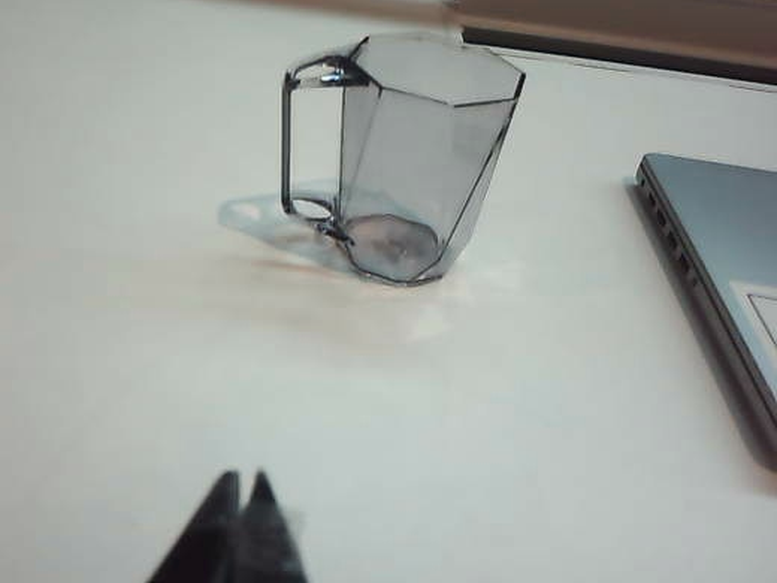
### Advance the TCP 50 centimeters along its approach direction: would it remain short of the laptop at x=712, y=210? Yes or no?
no

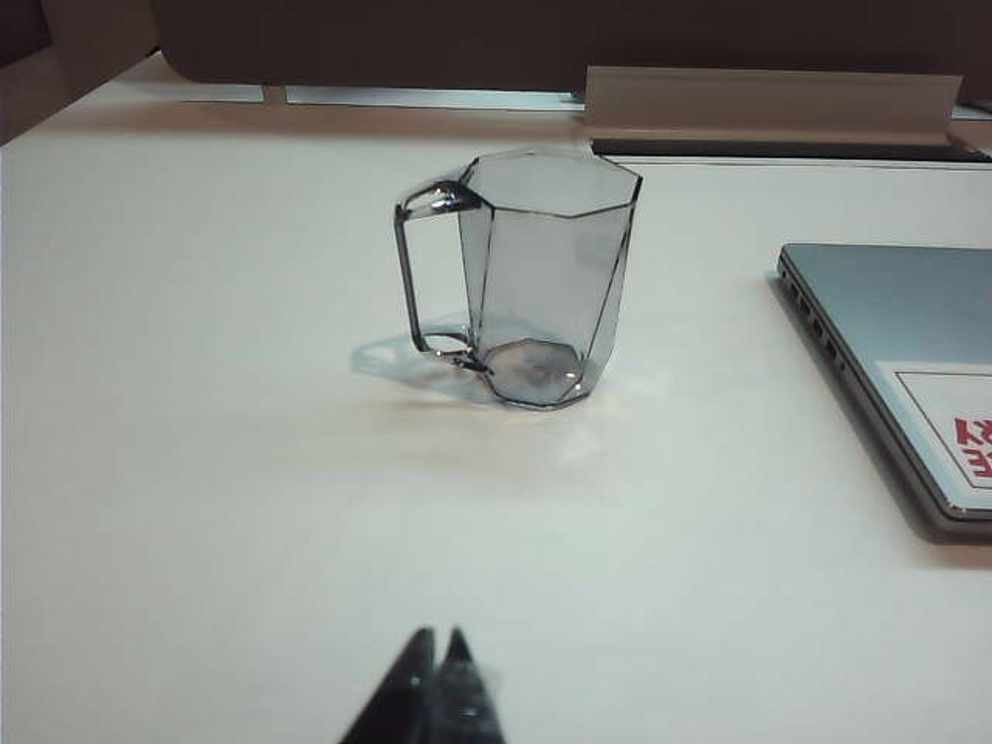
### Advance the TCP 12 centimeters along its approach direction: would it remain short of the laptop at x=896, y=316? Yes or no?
yes

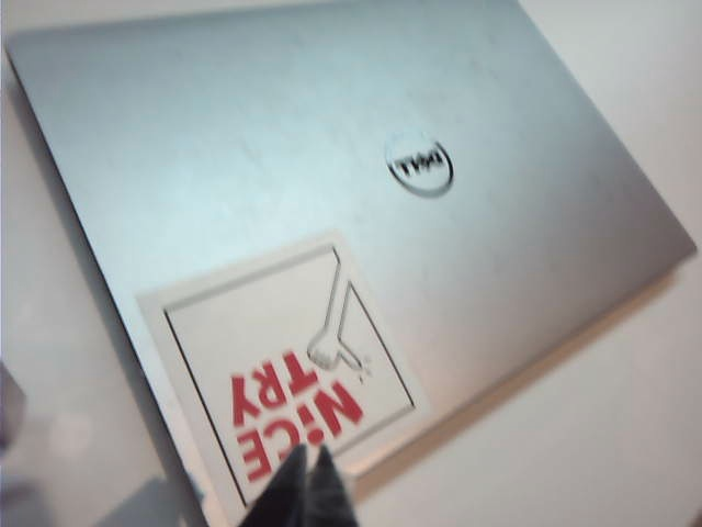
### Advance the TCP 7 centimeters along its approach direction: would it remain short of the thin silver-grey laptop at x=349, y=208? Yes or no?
yes

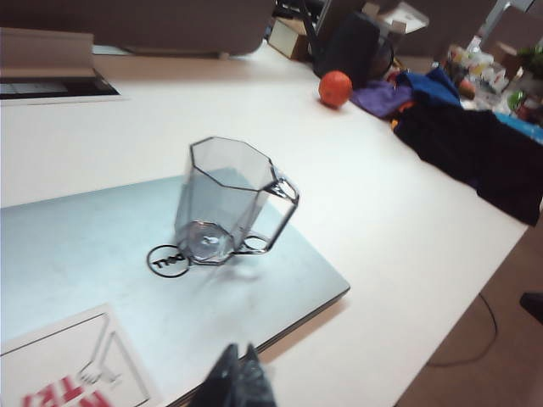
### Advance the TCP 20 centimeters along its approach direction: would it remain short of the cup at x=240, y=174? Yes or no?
yes

